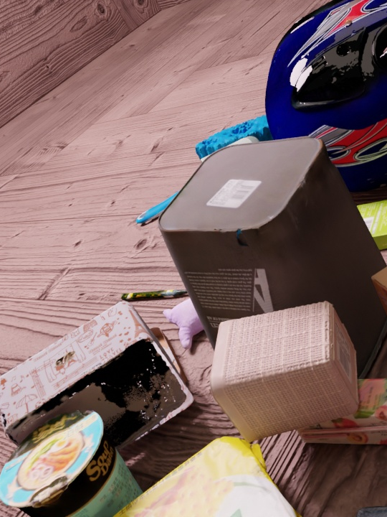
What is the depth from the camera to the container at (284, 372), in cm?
60.4
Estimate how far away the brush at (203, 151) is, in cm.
123.5
